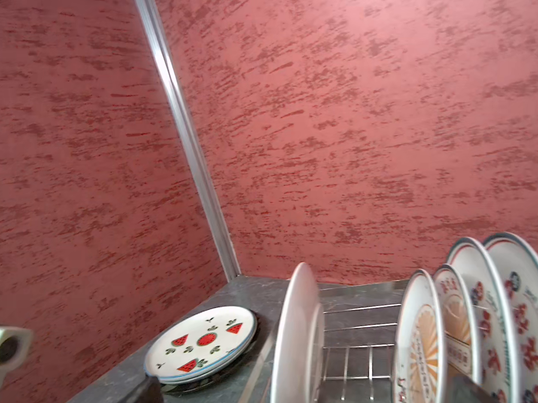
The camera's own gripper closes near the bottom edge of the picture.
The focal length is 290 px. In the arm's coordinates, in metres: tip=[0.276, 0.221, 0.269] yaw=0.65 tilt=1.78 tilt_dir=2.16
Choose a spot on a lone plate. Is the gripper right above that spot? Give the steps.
Lone plate: pixel (294, 367)
Going straight down, the gripper lands: below the picture
Gap right in the picture: about -0.029 m
Gap up in the picture: about 0.143 m
Picture right, in the arm's axes = (cos(yaw), sin(yaw)) = (cos(0.65), sin(0.65)) = (0.796, 0.605)
Picture up, in the arm's axes = (-sin(yaw), cos(yaw)) = (-0.605, 0.796)
Move = gap right * picture right + gap up * picture up = -0.029 * (0.796, 0.605) + 0.143 * (-0.605, 0.796) = (-0.110, 0.096) m
Goal = tip + move = (0.276, 0.221) + (-0.110, 0.096) = (0.166, 0.317) m
Length of the move = sqrt((-0.110)^2 + 0.096^2) = 0.146 m
Lined up (within 0.02 m)? 0.146 >= 0.02, so no
